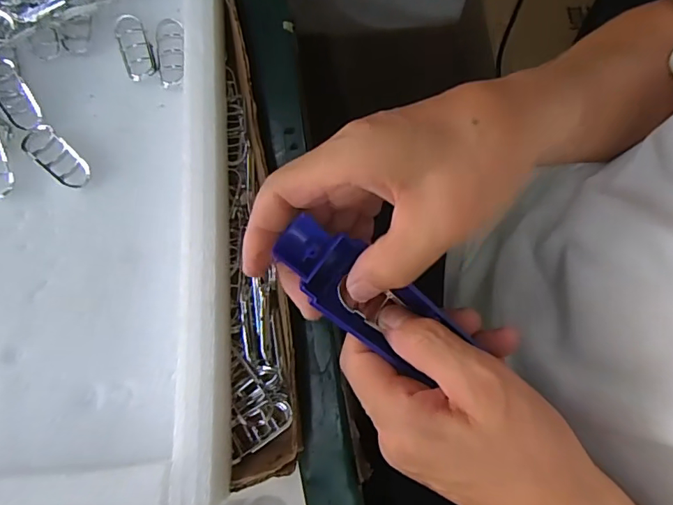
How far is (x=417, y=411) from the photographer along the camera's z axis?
0.221 metres

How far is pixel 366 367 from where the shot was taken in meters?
0.243

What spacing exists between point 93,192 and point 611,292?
306 millimetres

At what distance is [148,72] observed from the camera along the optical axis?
1.049 ft

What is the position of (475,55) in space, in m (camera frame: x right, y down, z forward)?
(0.223, -0.315, 0.777)

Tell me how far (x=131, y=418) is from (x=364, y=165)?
0.597ft

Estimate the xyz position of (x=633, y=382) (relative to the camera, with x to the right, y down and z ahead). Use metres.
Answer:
(0.151, 0.066, 0.248)

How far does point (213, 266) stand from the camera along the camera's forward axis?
25.7cm

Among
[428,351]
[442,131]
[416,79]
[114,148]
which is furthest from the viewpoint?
[416,79]

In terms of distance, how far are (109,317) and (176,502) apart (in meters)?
0.111

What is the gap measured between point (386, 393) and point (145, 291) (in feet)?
0.501

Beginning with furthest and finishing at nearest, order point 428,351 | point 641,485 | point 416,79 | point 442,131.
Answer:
point 416,79 → point 641,485 → point 428,351 → point 442,131

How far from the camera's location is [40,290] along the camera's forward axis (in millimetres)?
281

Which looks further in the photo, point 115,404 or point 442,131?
point 115,404

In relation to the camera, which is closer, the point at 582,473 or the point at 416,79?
the point at 582,473

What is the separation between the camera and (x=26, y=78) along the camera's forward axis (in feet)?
1.025

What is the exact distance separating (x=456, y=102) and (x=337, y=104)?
645mm

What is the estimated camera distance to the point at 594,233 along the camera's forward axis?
0.280 meters

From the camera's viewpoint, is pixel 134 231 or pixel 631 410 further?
pixel 134 231

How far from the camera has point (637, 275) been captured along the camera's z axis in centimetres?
25.4

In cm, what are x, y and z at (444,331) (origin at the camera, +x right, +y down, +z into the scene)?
(5.2, 3.8, 23.4)

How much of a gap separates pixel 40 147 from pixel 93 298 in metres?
0.102

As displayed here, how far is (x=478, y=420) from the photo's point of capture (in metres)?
0.213
